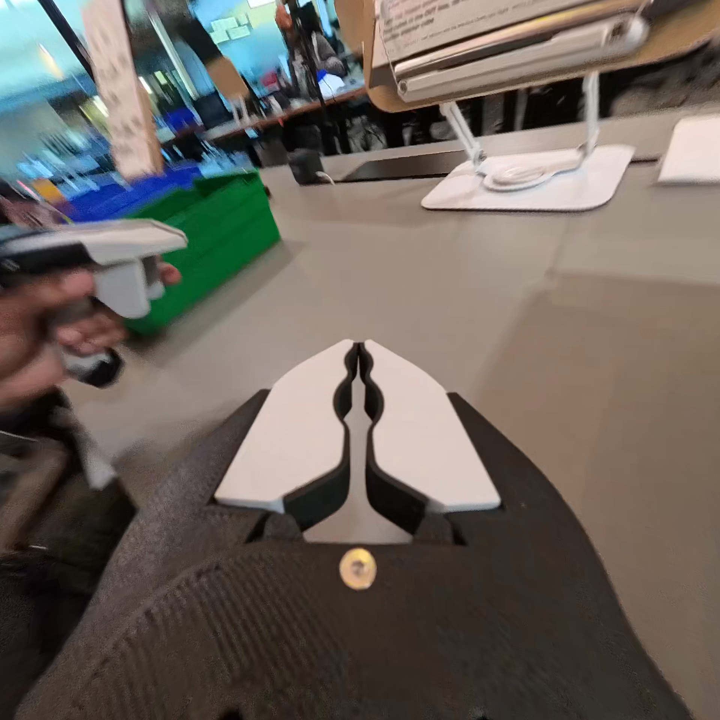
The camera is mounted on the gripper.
**Question:** Depth difference? the green bin at pixel (218, 241) vs. the spot at pixel (621, 42). Answer in metres. Use a full sentence.
**Answer:** Along the depth axis, the green bin at pixel (218, 241) lies beyond the spot at pixel (621, 42) by 0.212 metres.

**Question:** How far back from the lens is the spot at pixel (0, 114) (metres)? Use a full sentence.
**Answer:** The distance from the camera to the spot at pixel (0, 114) is 3.983 metres.

**Question:** Is it the spot at pixel (406, 139) or the spot at pixel (508, 222) that's farther from the camera? Use a full sentence.
**Answer:** Between the spot at pixel (406, 139) and the spot at pixel (508, 222), the more distant from the lens is the spot at pixel (406, 139).

**Question:** Determine whether the spot at pixel (188, 405) is positioned at a distance of less than 0.5 metres from the camera.
**Answer:** Yep

**Question:** What distance separates the spot at pixel (508, 222) from the green bin at pixel (218, 241) (metres)? Use a full sentence.
**Answer:** In the real scene, the spot at pixel (508, 222) and the green bin at pixel (218, 241) are separated by 0.388 metres, point to point.

**Question:** What's the camera's distance to the spot at pixel (275, 377) (metres)? Use a full sentence.
**Answer:** In this image, the depth of the spot at pixel (275, 377) is roughly 0.286 metres.

**Question:** What's the distance from my viewpoint to the spot at pixel (601, 222) (metres)? Tell me briefly.
**Answer:** The spot at pixel (601, 222) sits 0.307 metres from the camera.

